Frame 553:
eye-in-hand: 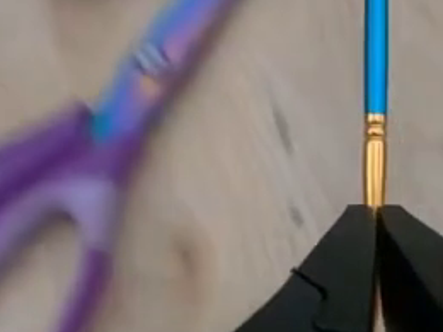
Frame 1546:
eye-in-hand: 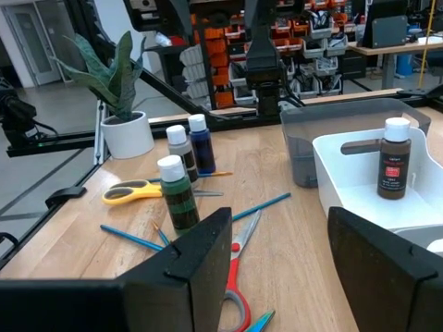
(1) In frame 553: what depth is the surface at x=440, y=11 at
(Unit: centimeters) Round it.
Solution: 17
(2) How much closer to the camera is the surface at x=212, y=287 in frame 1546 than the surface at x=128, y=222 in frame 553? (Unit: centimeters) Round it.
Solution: 8
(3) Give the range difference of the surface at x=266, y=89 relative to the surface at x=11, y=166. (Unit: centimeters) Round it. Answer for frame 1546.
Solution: -260
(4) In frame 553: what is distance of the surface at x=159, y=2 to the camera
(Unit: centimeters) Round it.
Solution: 19
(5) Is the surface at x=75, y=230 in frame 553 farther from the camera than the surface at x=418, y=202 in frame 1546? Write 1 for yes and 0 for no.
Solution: 0
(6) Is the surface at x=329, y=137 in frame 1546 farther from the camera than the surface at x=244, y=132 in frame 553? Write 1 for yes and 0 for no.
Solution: 1
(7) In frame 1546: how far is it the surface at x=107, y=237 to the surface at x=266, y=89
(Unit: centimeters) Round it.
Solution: 46
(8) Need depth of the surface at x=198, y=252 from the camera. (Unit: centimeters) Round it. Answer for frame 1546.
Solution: 7
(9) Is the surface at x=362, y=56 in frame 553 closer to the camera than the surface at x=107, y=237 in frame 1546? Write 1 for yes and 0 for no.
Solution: 1
